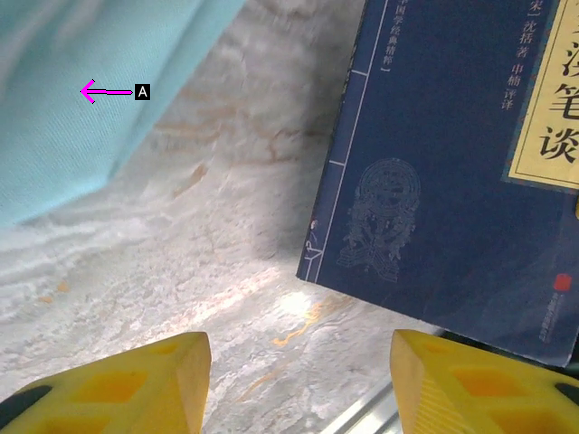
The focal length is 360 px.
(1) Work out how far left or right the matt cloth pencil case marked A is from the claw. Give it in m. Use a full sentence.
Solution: The left-right offset of the matt cloth pencil case marked A with respect to the end effector is 0.061 m left.
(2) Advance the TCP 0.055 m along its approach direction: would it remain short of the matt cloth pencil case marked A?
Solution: No.
